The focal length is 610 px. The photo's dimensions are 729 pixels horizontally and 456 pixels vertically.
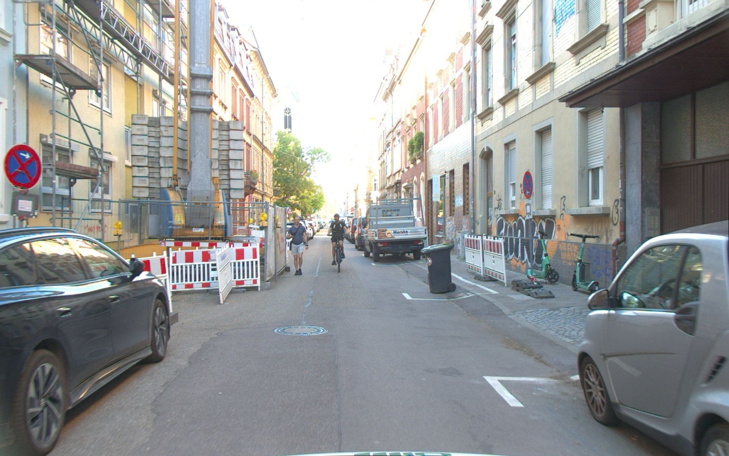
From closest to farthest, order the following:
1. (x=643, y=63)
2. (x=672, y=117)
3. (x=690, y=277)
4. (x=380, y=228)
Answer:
(x=690, y=277) → (x=643, y=63) → (x=672, y=117) → (x=380, y=228)

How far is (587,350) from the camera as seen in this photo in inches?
202

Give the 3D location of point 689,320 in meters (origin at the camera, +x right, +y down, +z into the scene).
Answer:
(1.87, 0.54, 3.60)

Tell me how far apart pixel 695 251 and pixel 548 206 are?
12.8 m

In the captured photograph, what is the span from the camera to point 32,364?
4.10m

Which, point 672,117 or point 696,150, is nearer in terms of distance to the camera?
point 696,150

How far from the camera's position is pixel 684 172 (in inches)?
405

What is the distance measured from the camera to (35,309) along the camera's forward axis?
4.18m

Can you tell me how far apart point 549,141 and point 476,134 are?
731 cm

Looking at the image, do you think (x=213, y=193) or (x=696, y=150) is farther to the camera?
(x=213, y=193)

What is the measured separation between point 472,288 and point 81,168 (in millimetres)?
9059

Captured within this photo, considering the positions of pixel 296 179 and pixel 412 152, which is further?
pixel 296 179

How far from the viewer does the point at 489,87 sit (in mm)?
22307

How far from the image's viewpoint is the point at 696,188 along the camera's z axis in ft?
32.7

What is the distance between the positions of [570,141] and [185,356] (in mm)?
10333

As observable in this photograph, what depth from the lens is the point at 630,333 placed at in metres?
4.36

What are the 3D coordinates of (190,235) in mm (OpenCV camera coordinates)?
(-4901, 282, 16668)

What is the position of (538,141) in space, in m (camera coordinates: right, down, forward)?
(4.58, -2.13, 16.68)

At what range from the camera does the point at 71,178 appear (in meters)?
15.2

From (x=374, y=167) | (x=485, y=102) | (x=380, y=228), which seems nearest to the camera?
(x=485, y=102)

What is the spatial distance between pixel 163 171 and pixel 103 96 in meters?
3.71

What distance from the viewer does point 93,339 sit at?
5.26 m

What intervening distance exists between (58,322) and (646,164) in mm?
9837
